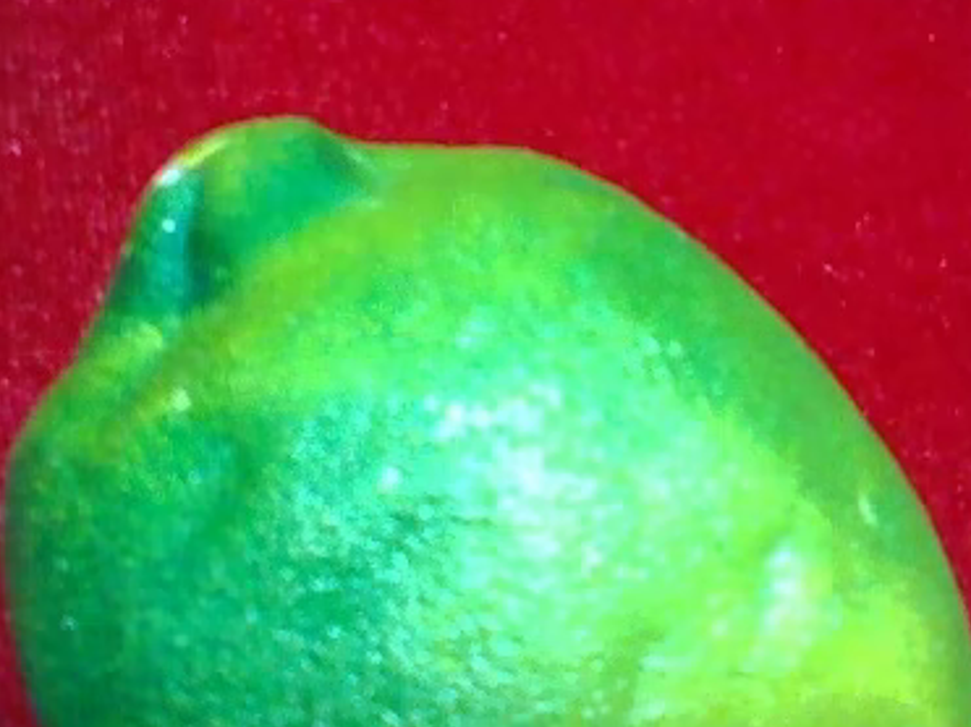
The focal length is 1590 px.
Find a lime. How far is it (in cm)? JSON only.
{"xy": [493, 547], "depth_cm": 9.1}
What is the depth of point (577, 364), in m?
0.095
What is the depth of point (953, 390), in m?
0.158
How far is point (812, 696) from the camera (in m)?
0.096
